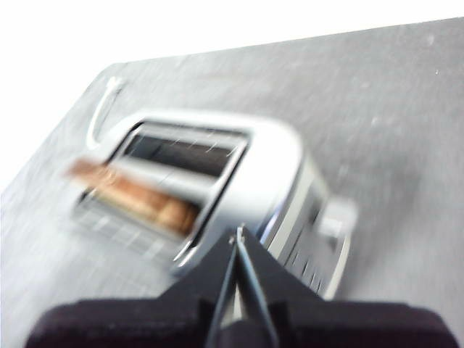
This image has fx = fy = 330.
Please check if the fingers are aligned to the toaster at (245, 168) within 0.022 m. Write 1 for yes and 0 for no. 1
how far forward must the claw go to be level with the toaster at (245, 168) 117 mm ahead.
